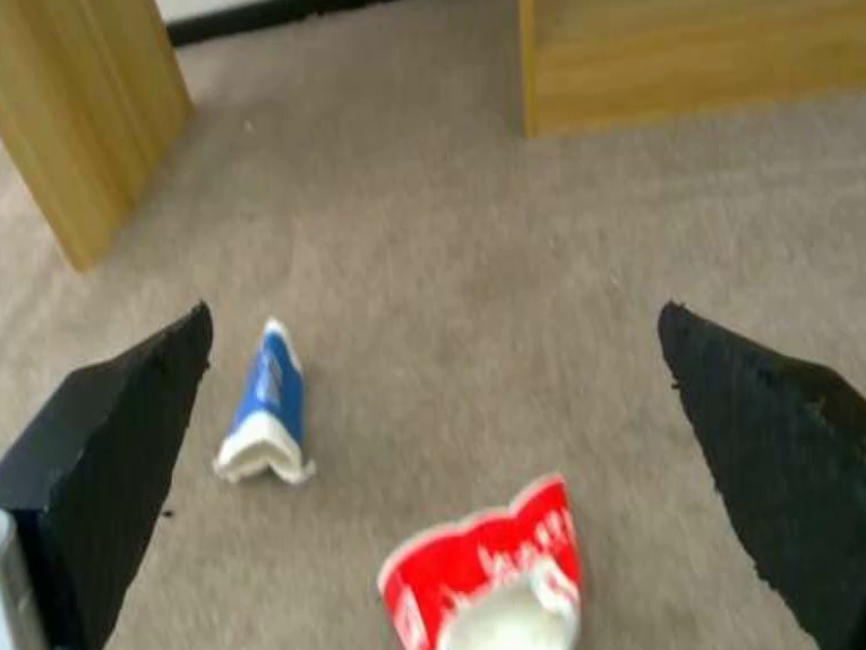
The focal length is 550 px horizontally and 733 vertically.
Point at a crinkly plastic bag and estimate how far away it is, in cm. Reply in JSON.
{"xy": [481, 592], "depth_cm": 35.8}
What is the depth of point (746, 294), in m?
0.502
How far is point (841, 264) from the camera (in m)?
0.495
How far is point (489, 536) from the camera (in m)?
0.405
